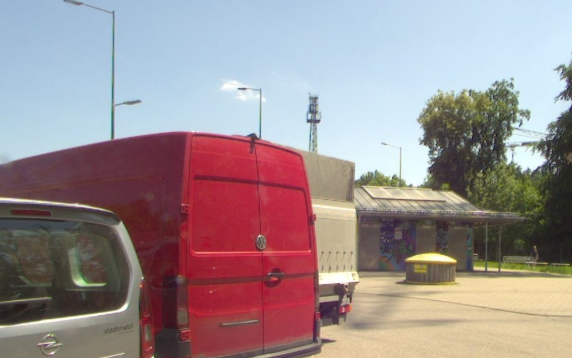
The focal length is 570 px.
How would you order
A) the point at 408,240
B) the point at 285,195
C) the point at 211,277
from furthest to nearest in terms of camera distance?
the point at 408,240, the point at 285,195, the point at 211,277

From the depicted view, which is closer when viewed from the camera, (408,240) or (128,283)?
(128,283)

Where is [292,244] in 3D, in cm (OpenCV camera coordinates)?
(7, 64, 590)

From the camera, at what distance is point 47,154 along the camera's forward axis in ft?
22.5

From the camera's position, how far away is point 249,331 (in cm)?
528

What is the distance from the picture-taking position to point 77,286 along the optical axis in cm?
374

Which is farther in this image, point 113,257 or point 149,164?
point 149,164

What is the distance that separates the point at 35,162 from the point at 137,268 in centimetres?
356

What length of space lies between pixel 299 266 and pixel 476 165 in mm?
59324

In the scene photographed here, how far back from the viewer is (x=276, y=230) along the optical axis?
5.75 metres

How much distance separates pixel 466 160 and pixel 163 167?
63.1 m

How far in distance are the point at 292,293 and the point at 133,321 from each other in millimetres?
2143

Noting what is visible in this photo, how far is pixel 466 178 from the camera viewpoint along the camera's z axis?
2622 inches

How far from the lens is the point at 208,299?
5105 mm

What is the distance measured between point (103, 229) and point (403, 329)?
304 inches

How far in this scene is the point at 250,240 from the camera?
17.9 feet

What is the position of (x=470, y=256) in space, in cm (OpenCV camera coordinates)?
(975, 385, 2929)

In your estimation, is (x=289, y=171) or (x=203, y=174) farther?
(x=289, y=171)

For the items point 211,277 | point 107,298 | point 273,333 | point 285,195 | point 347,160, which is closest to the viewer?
point 107,298

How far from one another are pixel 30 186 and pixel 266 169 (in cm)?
296

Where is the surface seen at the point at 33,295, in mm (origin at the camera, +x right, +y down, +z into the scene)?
(-1408, 637, 3375)

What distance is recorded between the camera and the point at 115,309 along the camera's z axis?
12.6 feet

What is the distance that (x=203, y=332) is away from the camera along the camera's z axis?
4945mm
